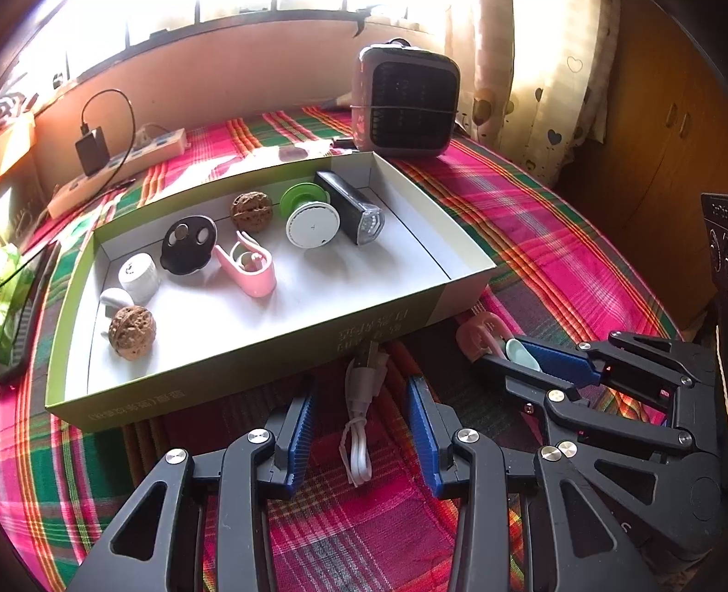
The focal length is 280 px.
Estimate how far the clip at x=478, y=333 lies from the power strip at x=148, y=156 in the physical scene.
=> approx. 428 millimeters
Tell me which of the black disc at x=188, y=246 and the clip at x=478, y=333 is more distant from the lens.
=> the black disc
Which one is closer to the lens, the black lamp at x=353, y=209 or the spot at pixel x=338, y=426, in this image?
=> the spot at pixel x=338, y=426
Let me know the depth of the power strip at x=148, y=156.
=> approx. 266 millimeters
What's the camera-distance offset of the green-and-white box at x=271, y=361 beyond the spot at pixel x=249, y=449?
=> approx. 37 millimeters
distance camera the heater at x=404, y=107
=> approx. 239 millimeters
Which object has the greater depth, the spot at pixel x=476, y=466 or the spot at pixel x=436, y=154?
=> the spot at pixel x=436, y=154
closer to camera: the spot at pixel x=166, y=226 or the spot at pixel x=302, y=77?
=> the spot at pixel x=166, y=226
